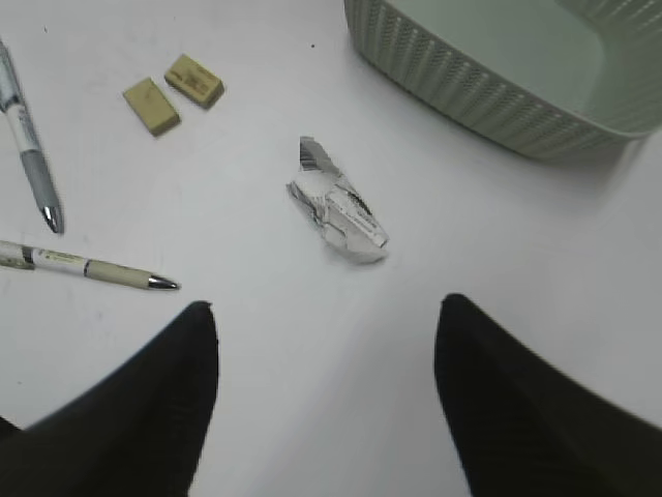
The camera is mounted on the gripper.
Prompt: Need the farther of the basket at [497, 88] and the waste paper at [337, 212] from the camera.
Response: waste paper

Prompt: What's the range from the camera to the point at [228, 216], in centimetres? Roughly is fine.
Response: 33

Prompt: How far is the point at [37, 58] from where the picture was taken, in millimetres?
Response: 342

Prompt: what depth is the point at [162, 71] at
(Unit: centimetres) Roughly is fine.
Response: 35

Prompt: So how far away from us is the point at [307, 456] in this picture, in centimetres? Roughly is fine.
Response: 31

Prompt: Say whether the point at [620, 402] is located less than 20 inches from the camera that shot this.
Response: yes

